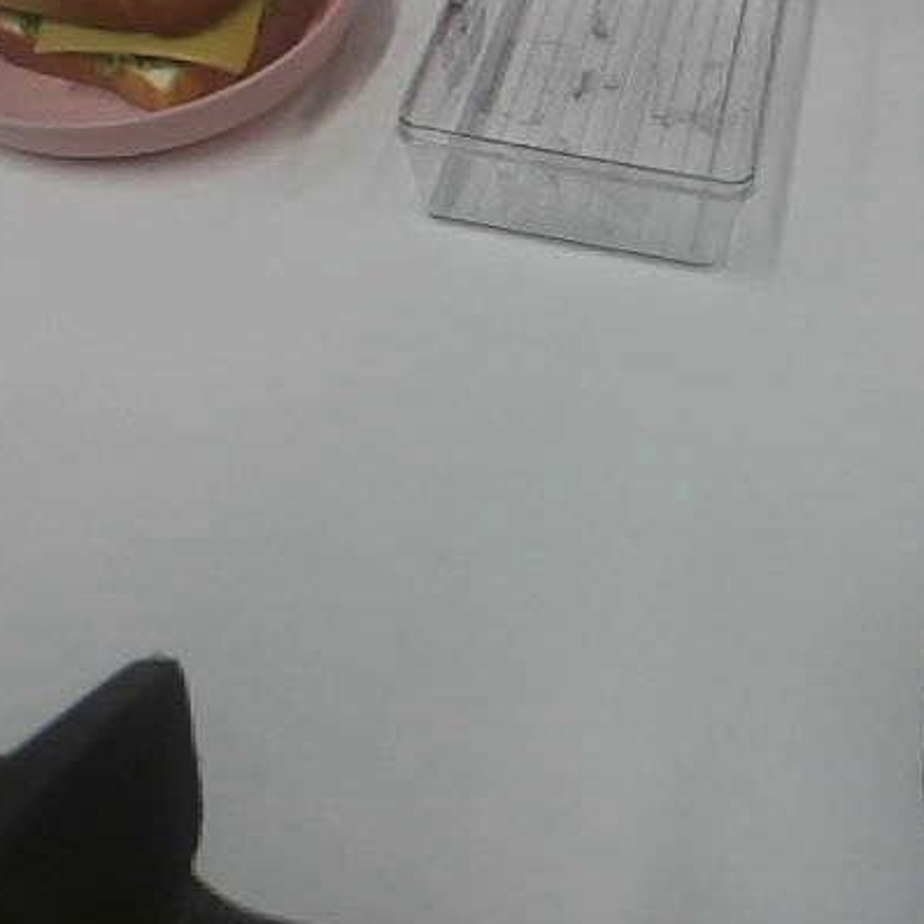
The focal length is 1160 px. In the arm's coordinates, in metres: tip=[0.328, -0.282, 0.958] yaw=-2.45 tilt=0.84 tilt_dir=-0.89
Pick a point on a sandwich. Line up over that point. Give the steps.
Sandwich: pixel (154, 3)
Where the gripper would land: (513, 913)
Error right in the image: about -0.141 m
Error up in the image: about 0.326 m
Image right, in the arm's axes = (cos(yaw), sin(yaw)) = (cos(-2.45), sin(-2.45)) = (-0.770, -0.638)
Image up, in the arm's axes = (-sin(yaw), cos(yaw)) = (0.638, -0.770)
Move = error right * image right + error up * image up = -0.141 * (-0.770, -0.638) + 0.326 * (0.638, -0.770) = (0.317, -0.161) m
Target = tip + move = (0.328, -0.282) + (0.317, -0.161) = (0.645, -0.443) m
Distance to move = sqrt(0.317^2 + (-0.161)^2) = 0.356 m
Lined up before the move (within 0.02 m)? 0.356 >= 0.02, so no
